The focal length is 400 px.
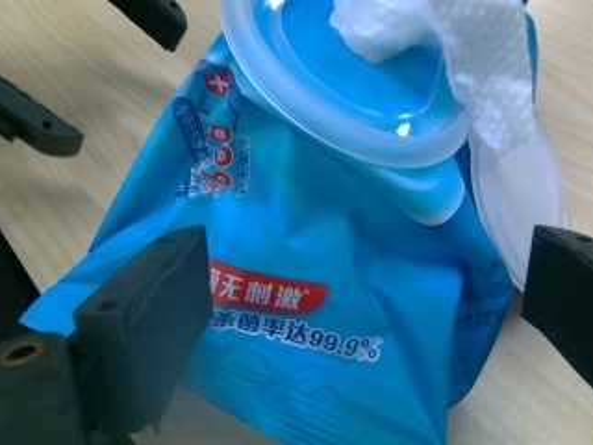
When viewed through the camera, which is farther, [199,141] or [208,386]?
[199,141]

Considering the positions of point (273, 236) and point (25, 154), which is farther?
point (25, 154)

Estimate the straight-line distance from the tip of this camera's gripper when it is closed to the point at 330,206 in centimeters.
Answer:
1.7

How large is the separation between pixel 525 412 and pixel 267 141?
0.121 meters

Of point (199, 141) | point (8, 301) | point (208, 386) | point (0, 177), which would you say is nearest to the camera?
point (208, 386)

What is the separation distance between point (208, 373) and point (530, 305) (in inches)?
3.12

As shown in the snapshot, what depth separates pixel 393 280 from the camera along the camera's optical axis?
0.116 metres

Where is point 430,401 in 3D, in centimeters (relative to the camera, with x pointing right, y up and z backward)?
(3.7, -4.9, -10.7)

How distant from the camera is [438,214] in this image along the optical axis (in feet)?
0.353

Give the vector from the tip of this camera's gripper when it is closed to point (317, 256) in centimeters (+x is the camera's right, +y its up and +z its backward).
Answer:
(-1.2, -0.1, -0.5)

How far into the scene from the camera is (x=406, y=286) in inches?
4.52

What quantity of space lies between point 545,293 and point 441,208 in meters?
0.034

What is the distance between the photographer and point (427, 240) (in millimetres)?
116

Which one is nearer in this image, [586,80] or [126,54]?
[586,80]

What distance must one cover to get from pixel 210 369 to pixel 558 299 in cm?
8.1

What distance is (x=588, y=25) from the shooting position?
0.238m

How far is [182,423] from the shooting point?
136mm

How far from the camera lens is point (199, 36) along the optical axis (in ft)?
0.863

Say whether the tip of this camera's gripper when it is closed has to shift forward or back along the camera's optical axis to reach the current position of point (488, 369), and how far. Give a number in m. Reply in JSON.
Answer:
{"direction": "forward", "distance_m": 0.024}

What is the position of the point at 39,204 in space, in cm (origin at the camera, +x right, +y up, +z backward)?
(-11.8, 0.8, -19.5)

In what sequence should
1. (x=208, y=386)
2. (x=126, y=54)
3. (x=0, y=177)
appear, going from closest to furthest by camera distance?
1. (x=208, y=386)
2. (x=0, y=177)
3. (x=126, y=54)

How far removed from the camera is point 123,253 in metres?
0.107

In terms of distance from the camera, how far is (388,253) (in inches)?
4.68

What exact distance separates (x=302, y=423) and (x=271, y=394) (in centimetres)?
1.2

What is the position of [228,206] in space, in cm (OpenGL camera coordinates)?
(-2.0, 0.5, -12.3)

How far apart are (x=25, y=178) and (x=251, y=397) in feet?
0.542

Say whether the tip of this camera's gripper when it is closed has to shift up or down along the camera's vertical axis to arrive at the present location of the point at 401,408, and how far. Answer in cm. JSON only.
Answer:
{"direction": "down", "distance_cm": 4.2}
